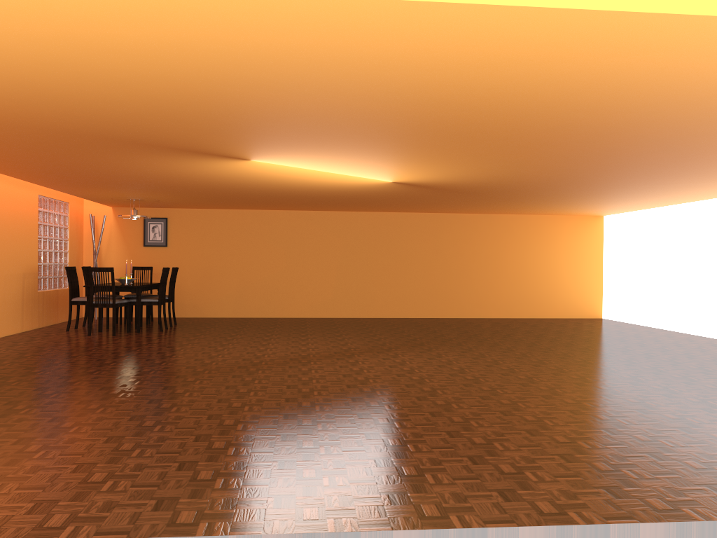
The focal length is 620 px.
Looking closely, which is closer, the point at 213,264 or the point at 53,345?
the point at 53,345

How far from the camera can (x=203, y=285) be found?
32.1ft

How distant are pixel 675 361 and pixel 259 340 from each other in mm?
4194

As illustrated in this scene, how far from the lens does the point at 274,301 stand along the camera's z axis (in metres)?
9.90

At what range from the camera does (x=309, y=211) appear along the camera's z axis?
994 cm

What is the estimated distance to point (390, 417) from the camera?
351 centimetres

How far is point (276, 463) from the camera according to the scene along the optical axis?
268cm

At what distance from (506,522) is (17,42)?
2542 mm

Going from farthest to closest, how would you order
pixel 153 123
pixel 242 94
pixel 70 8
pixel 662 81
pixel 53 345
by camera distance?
pixel 53 345
pixel 153 123
pixel 242 94
pixel 662 81
pixel 70 8

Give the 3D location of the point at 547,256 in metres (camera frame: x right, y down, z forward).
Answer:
(3.13, -0.20, 10.31)

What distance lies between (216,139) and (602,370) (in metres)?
3.58

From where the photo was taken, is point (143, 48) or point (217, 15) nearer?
point (217, 15)

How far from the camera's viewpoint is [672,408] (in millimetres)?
3790

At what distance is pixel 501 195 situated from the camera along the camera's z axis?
748 centimetres

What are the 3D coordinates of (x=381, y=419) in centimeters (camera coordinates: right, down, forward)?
(13, 84, 345)

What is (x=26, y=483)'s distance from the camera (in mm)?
2410

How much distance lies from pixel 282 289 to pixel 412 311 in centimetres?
213

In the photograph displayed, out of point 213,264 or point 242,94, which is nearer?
point 242,94

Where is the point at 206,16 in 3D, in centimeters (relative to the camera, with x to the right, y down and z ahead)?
(-52, -87, 215)

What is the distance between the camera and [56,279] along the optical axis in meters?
8.60

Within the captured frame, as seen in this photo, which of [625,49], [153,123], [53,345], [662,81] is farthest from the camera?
[53,345]

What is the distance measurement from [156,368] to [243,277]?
484cm

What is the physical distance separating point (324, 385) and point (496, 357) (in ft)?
6.87
